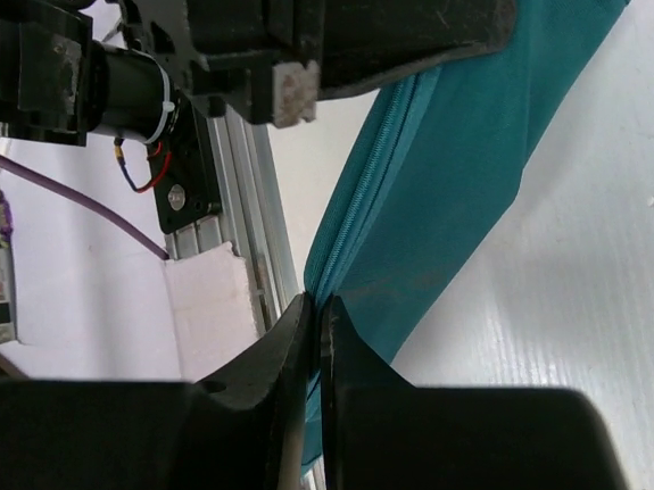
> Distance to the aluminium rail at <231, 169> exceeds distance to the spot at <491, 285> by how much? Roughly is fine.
Something like 11cm.
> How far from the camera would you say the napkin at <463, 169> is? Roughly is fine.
Approximately 16cm.
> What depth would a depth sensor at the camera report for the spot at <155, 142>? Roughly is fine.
Around 35cm.
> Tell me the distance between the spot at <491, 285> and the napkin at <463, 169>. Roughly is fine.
roughly 7cm
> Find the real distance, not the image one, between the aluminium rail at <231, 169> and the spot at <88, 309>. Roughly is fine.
Around 28cm.
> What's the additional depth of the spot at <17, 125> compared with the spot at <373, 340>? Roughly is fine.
The spot at <17, 125> is farther by 6cm.
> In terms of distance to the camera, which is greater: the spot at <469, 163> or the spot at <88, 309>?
The farther one is the spot at <88, 309>.
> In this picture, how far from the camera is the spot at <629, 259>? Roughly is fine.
Estimated at 17cm.
